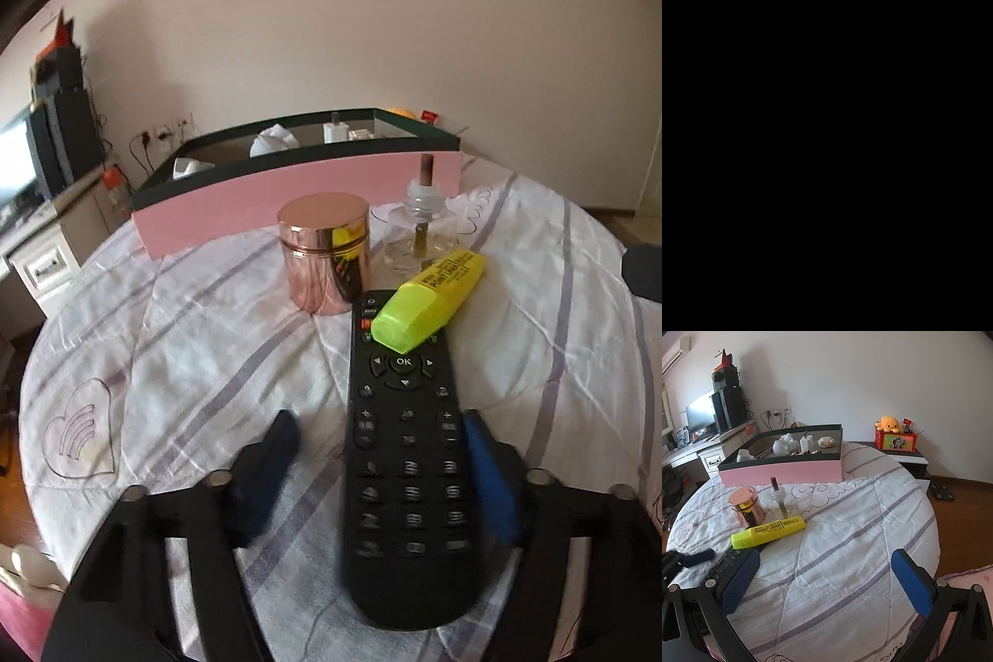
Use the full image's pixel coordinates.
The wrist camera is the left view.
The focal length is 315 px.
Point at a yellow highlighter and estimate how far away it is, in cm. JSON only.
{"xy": [429, 300], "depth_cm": 12.9}
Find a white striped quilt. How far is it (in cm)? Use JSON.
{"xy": [190, 346], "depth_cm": 14.3}
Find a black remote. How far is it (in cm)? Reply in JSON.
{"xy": [407, 459], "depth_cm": 9.6}
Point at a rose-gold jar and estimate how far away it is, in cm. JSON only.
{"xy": [327, 254], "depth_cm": 14.0}
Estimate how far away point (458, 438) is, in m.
0.101
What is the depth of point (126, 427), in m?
0.108
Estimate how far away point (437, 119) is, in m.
1.212
